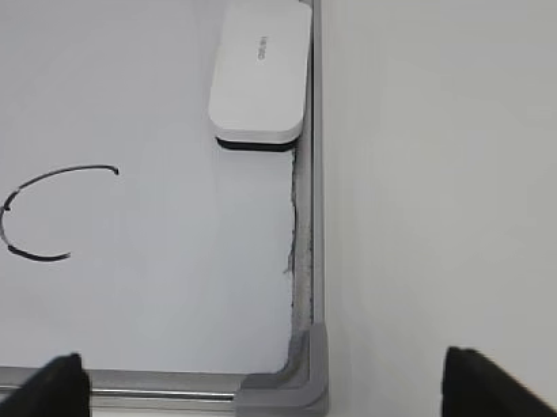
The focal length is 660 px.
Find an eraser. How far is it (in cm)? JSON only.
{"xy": [262, 74], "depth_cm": 44.9}
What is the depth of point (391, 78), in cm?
48.1
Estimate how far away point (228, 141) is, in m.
0.433
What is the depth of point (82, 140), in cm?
44.3
